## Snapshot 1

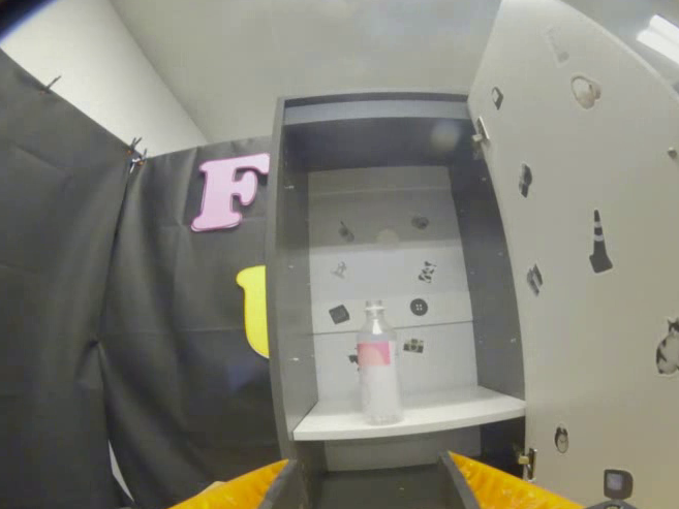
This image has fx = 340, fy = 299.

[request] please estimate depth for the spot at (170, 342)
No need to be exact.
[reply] 93cm
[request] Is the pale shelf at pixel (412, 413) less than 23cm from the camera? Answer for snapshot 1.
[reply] no
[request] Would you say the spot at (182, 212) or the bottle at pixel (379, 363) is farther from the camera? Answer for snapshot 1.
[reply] the spot at (182, 212)
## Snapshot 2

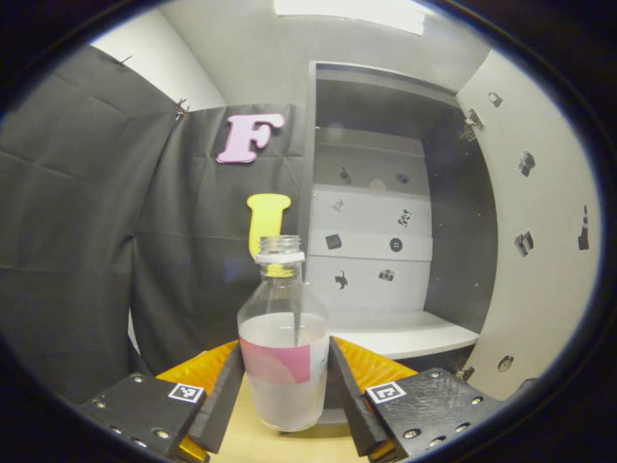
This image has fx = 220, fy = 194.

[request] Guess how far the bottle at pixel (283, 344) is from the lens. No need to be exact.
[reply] 10cm
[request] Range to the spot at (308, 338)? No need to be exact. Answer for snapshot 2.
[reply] 10cm
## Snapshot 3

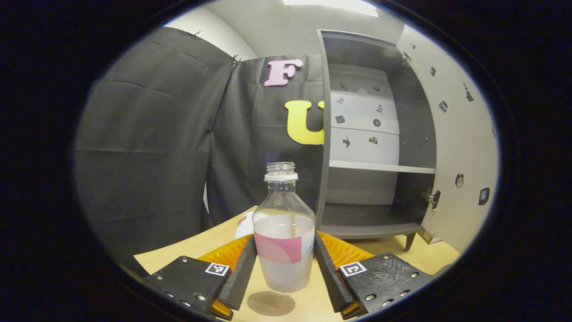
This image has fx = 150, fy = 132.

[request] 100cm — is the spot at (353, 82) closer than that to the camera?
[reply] yes
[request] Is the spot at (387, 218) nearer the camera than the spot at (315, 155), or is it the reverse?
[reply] the spot at (387, 218)
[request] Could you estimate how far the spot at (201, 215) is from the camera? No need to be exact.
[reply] 89cm
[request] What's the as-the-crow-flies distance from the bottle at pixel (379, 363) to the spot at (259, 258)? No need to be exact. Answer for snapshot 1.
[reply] 70cm
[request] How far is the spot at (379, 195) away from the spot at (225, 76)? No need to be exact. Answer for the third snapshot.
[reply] 150cm
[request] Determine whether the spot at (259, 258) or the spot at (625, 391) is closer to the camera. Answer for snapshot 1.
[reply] the spot at (625, 391)
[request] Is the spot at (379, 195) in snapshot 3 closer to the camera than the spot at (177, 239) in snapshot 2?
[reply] yes
